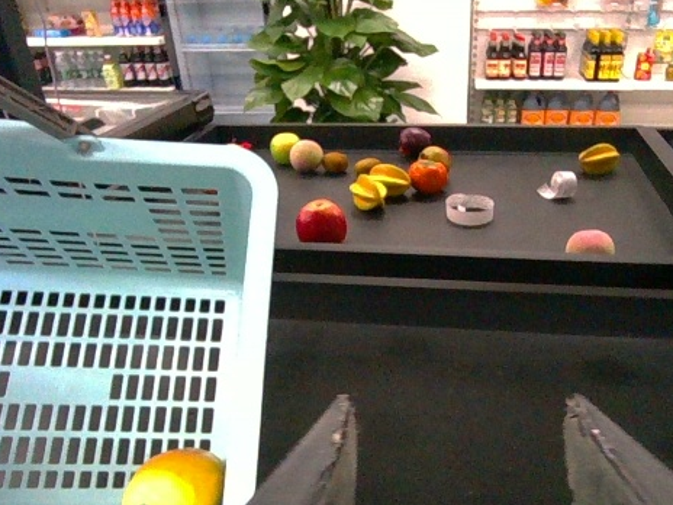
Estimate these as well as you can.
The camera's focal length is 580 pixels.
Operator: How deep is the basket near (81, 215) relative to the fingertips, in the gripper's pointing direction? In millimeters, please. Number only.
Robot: 337
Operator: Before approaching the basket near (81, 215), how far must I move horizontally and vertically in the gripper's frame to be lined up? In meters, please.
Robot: left 0.259 and down 0.111
